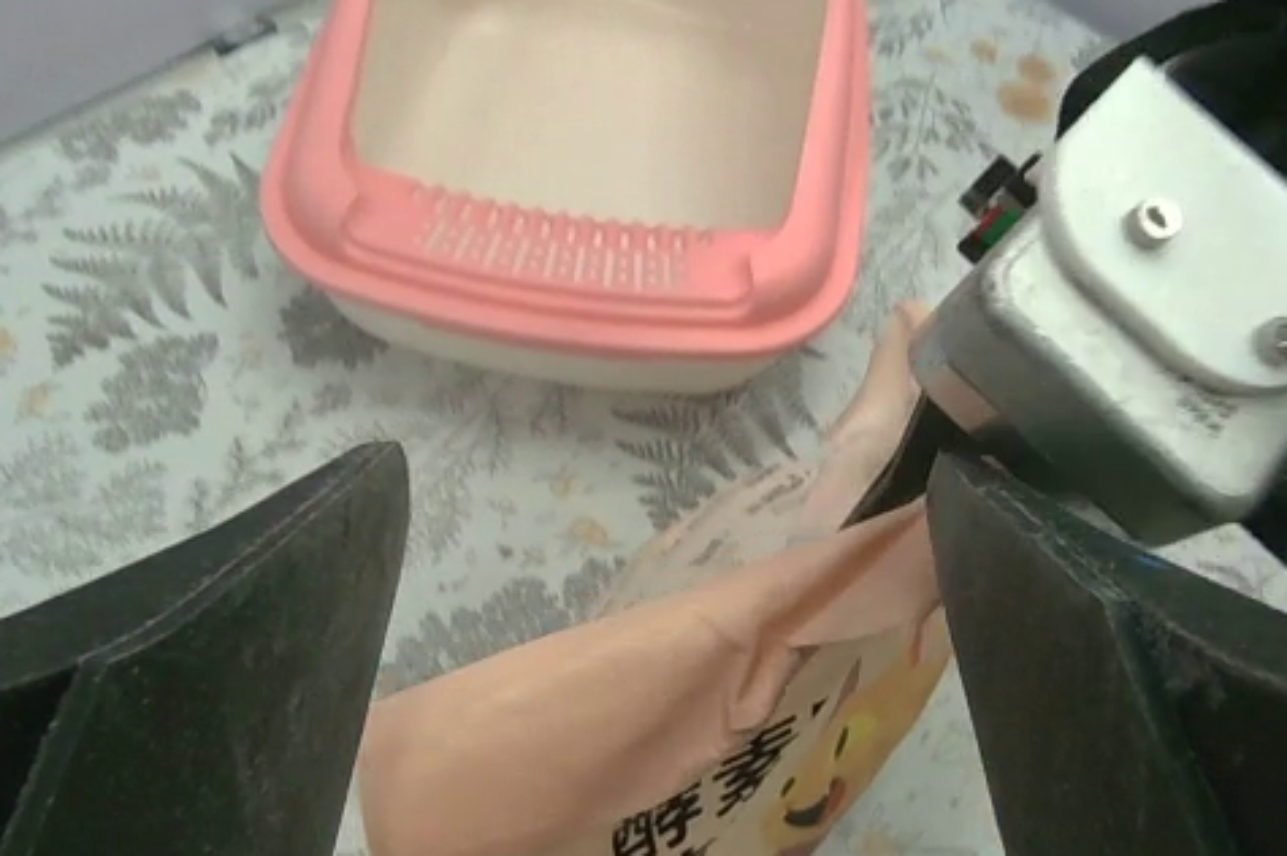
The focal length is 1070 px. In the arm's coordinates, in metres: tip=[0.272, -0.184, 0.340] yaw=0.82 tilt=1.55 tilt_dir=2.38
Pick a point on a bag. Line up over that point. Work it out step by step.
Bag: at (594, 800)
Where the gripper would land: (641, 595)
Error right in the picture ≈ -0.005 m
Error up in the picture ≈ -0.027 m
Picture right, in the arm's axes = (cos(yaw), sin(yaw)) = (cos(0.82), sin(0.82)) = (0.682, 0.731)
Picture up, in the arm's axes = (-sin(yaw), cos(yaw)) = (-0.731, 0.682)
Move = error right * picture right + error up * picture up = -0.005 * (0.682, 0.731) + (-0.027) * (-0.731, 0.682) = (0.016, -0.022) m
Goal = tip + move = (0.272, -0.184) + (0.016, -0.022) = (0.288, -0.206) m
Length of the move = sqrt(0.016^2 + (-0.022)^2) = 0.027 m
Lined up before the move (within 0.02 m)? 0.027 >= 0.02, so no
